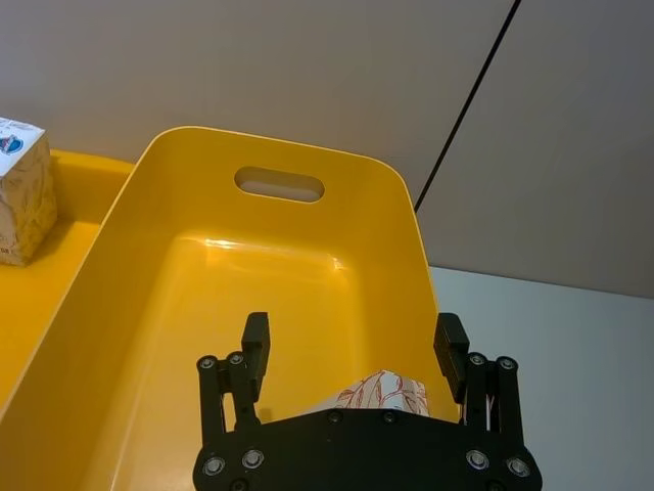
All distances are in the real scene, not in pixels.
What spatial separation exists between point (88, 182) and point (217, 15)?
180 mm

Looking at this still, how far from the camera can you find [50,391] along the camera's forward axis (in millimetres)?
189

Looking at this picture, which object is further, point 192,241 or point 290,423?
point 192,241

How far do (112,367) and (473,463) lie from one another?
0.242 meters

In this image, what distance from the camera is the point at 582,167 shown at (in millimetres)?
348

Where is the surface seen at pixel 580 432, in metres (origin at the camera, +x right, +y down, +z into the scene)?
(0.217, 0.161, 0.343)

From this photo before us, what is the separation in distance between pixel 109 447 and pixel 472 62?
35.8 cm

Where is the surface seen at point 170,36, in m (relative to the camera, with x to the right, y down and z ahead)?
(-0.109, -0.144, 0.274)

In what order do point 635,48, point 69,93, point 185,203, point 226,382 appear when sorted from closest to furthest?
point 226,382
point 635,48
point 69,93
point 185,203

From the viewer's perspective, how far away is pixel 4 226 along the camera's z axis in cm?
29.2

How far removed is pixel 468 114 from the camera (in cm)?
31.5

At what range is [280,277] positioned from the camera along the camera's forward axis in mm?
385

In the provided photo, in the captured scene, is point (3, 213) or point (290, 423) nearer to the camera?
point (290, 423)

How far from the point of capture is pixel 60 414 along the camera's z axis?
0.659 ft

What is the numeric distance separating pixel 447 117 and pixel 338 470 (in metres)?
0.282

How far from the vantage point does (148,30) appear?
271 millimetres

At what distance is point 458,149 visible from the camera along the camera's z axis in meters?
0.338

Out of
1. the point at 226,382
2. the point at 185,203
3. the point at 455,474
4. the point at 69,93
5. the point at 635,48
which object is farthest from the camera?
the point at 185,203

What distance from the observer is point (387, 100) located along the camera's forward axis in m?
0.308

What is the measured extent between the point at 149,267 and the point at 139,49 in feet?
0.530

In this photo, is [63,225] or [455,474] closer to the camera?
[455,474]

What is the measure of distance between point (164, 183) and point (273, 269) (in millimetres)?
126

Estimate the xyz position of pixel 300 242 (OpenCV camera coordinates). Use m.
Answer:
(-0.028, -0.003, 0.404)
